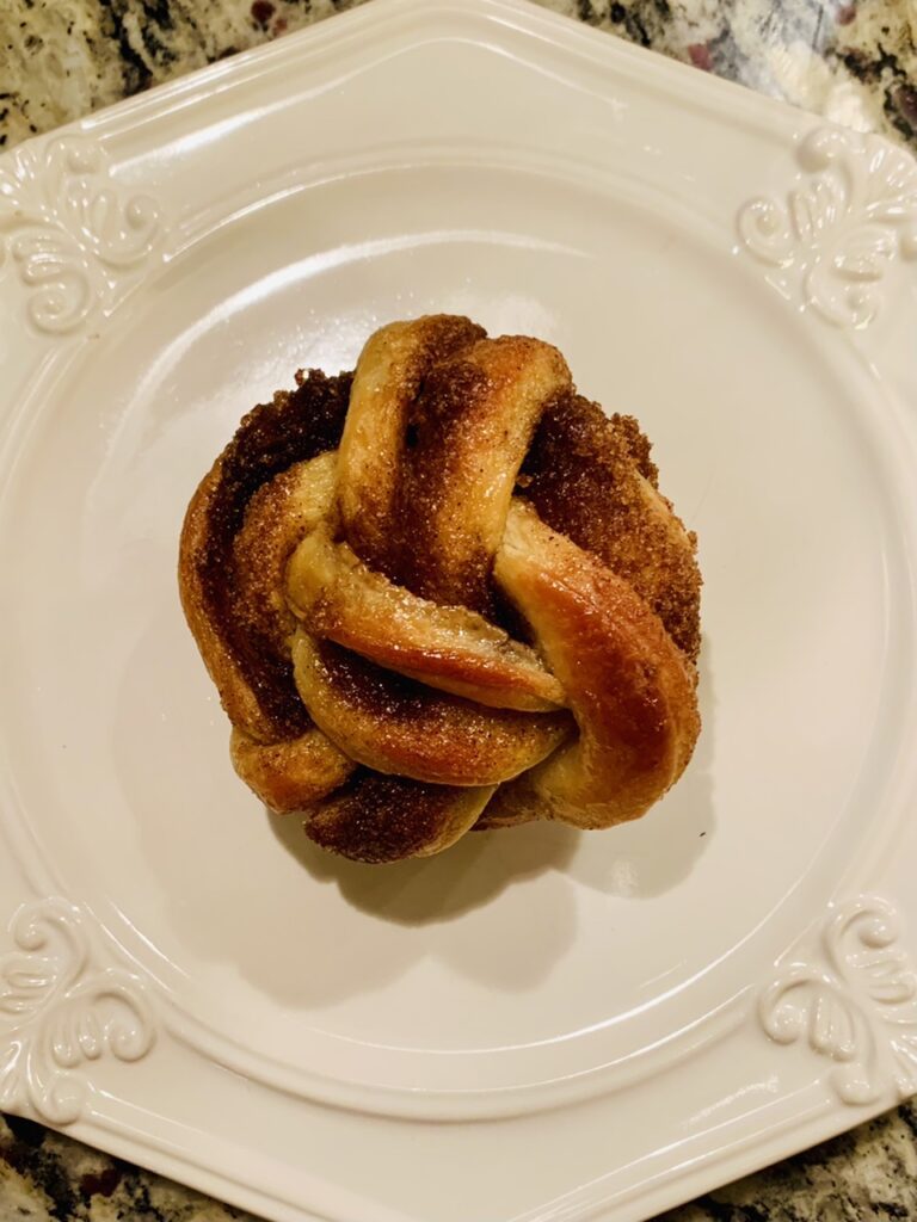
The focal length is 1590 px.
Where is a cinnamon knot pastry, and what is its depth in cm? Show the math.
Position in the image: (444, 598)
Opposite edges: (290, 393), (609, 825)
Span in the image = √((609 − 290)² + (825 − 393)²) = 537 px
Actual span ≈ 10.0 cm
Depth = focal length × actual span ÷ span in the image = 1590 × 10.0 ÷ 537 = 29.6 cm
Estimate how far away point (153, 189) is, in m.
0.361
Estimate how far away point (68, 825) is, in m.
0.350
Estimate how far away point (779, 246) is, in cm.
36.0
